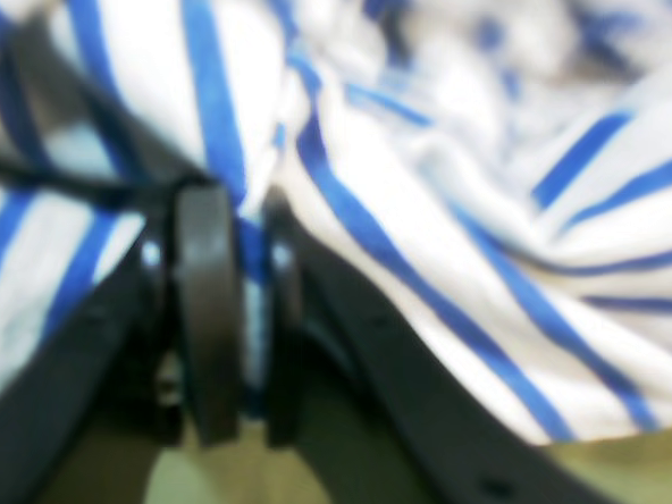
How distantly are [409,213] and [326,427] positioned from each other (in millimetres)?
55

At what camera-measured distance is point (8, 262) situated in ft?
0.374

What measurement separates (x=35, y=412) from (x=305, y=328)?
0.039 m

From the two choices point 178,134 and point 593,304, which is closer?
point 178,134

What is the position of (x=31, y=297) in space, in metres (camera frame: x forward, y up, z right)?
(0.114, -0.009, -0.060)

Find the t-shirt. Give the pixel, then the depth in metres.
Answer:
(400, 208), 0.129 metres

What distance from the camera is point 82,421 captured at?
2.55 inches

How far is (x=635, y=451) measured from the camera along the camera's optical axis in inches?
7.29

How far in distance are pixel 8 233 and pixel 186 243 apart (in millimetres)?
45

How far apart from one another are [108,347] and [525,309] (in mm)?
91

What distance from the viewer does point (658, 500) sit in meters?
0.186

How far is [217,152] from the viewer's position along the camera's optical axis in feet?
0.357

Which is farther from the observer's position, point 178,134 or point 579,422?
point 579,422

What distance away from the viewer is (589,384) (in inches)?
5.73

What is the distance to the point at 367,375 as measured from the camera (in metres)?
0.075

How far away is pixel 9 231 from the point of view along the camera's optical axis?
11.5 cm

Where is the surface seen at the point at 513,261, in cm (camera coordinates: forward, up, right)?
(14.1, -0.2, 3.7)

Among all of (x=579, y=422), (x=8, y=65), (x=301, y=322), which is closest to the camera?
(x=301, y=322)
